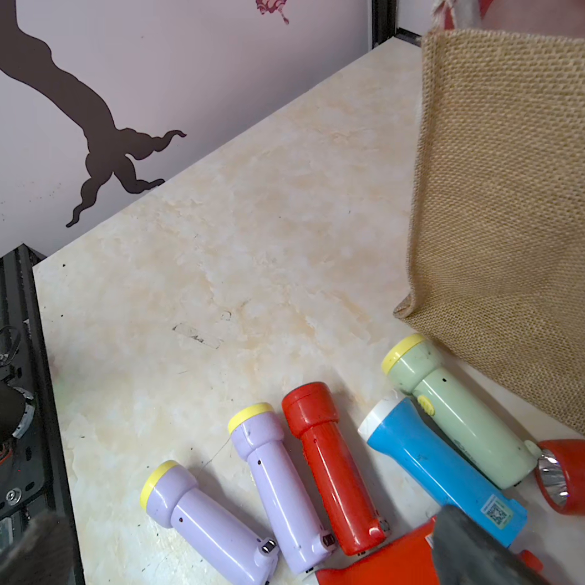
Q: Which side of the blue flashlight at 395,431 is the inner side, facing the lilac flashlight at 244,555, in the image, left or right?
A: left
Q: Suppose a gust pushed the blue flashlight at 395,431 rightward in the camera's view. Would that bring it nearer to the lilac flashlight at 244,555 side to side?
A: no
